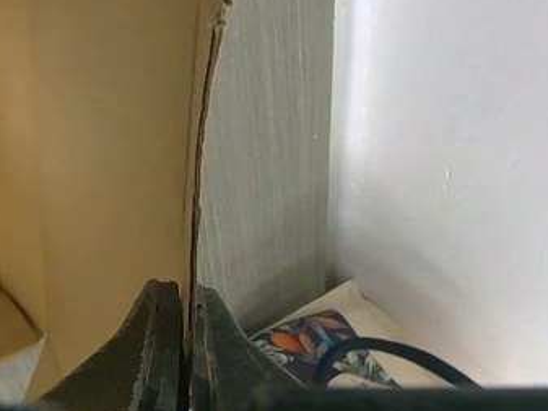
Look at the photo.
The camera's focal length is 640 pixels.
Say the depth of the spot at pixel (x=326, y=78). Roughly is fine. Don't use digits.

Five hundred sixty-seven millimetres.

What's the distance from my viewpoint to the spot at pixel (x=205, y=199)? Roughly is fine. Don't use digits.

Five hundred twenty-eight millimetres.

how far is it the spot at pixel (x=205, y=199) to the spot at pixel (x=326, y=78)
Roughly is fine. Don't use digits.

One hundred fifty millimetres.

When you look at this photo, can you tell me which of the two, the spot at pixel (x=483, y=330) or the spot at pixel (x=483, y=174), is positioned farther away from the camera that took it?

The spot at pixel (x=483, y=330).

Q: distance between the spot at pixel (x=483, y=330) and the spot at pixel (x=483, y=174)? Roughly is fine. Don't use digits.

One hundred seventy-six millimetres.

